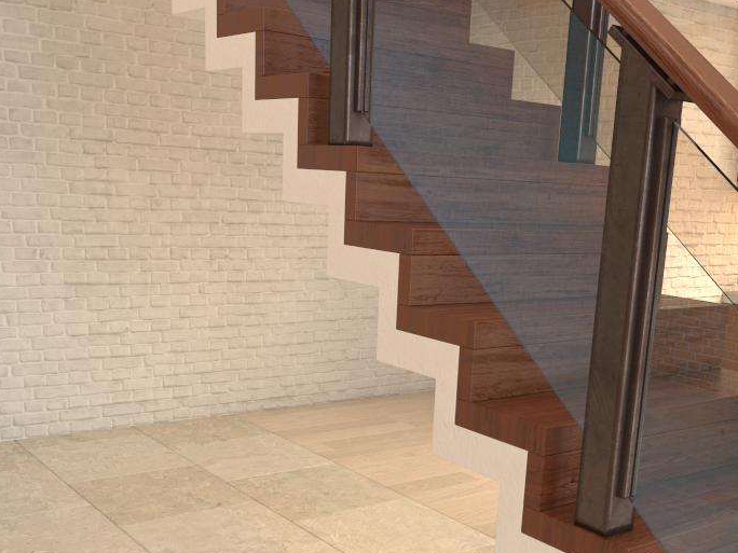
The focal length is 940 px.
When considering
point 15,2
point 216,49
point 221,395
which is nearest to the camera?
point 216,49

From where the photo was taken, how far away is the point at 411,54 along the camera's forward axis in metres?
2.39

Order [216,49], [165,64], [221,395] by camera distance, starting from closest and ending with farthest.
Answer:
[216,49], [165,64], [221,395]

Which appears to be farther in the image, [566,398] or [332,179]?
[332,179]

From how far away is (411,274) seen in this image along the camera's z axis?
234 centimetres

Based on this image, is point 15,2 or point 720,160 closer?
point 720,160

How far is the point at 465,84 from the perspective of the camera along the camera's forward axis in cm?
223

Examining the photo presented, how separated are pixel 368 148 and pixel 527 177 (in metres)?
0.59

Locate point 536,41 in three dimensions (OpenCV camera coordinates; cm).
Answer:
(35, -48, 204)

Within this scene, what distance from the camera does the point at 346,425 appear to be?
20.2 ft

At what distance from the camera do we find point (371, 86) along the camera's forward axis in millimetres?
2531

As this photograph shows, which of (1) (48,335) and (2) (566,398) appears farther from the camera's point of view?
(1) (48,335)

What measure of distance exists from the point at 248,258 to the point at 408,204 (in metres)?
3.79

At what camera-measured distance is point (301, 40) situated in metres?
2.96

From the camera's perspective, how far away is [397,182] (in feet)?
8.50

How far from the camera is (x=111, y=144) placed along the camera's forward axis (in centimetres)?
574

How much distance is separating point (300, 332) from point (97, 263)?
1.47 meters

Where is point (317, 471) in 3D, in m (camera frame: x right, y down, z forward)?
(-0.29, 1.08, 5.15)

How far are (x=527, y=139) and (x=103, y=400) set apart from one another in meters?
4.38

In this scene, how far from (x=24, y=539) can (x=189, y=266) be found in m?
2.37

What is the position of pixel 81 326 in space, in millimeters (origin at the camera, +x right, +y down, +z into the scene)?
(-1694, 307, 5724)

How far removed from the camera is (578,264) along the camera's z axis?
194cm

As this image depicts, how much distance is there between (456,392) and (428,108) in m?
0.69
